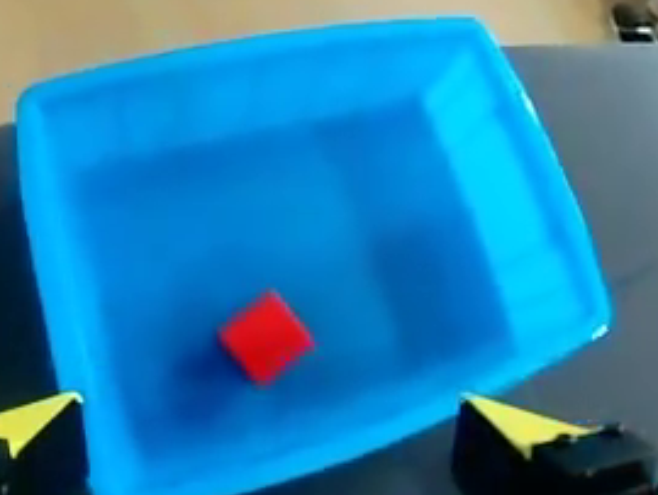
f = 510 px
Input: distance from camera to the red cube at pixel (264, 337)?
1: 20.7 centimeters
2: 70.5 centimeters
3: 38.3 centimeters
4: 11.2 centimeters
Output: 1: 20.7 centimeters
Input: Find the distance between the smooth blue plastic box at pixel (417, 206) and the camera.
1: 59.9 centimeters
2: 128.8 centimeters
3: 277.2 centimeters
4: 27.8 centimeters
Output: 4: 27.8 centimeters
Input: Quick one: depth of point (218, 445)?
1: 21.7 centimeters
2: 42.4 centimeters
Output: 1: 21.7 centimeters
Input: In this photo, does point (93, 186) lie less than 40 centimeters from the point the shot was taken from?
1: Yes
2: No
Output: 1: Yes
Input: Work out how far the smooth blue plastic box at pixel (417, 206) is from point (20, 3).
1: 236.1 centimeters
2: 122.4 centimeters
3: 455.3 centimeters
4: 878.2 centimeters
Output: 2: 122.4 centimeters
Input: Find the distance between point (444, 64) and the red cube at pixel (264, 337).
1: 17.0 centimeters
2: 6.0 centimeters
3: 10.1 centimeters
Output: 1: 17.0 centimeters
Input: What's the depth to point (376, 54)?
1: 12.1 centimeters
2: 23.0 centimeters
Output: 2: 23.0 centimeters
